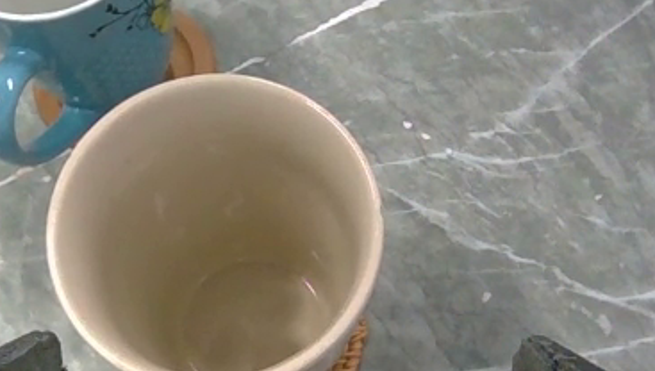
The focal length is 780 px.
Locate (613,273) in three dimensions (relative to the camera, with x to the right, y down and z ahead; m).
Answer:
(0.132, 0.041, 0.358)

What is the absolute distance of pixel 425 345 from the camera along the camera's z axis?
344 mm

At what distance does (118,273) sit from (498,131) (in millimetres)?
216

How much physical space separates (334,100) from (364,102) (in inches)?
0.60

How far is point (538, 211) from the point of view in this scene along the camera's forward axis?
0.37 metres

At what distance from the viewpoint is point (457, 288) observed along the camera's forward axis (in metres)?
0.35

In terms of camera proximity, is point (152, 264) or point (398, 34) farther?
point (398, 34)

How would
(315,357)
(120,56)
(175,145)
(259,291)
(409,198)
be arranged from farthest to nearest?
(409,198), (259,291), (120,56), (175,145), (315,357)

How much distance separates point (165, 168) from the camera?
24.7cm

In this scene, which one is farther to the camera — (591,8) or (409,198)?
(591,8)

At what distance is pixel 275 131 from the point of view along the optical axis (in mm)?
240

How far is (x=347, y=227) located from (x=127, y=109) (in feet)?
0.25

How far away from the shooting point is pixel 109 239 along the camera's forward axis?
234 mm

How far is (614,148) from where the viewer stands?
38.4 centimetres

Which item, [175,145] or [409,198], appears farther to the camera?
[409,198]

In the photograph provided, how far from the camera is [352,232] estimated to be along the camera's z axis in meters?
0.24

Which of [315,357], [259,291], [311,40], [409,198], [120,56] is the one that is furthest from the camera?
[311,40]

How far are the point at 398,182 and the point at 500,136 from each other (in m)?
0.06

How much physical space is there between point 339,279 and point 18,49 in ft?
0.48

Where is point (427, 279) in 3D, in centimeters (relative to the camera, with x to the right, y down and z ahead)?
(4.6, 4.4, 35.6)

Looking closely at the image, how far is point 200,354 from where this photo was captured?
327 millimetres

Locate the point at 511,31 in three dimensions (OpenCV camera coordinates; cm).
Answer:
(9.5, -7.9, 41.0)

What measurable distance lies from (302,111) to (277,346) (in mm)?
141
